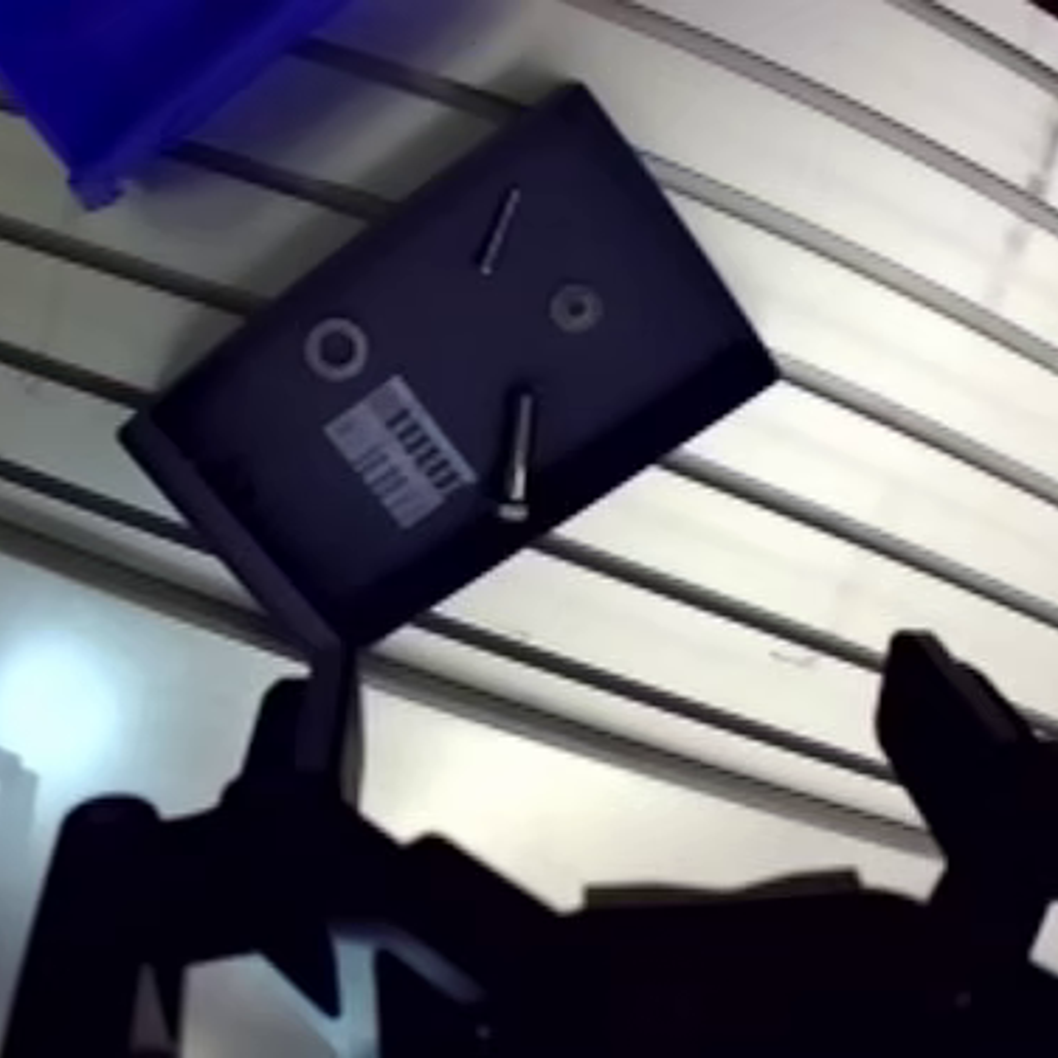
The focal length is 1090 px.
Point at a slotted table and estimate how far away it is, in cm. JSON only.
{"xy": [991, 423], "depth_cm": 39.0}
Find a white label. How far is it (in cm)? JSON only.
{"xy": [398, 451], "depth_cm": 40.8}
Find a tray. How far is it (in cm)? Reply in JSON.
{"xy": [251, 465], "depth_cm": 41.5}
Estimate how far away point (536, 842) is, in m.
0.477
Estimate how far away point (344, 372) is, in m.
0.394
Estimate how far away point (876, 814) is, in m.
0.472
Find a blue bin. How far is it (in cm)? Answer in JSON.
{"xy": [108, 74], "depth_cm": 36.2}
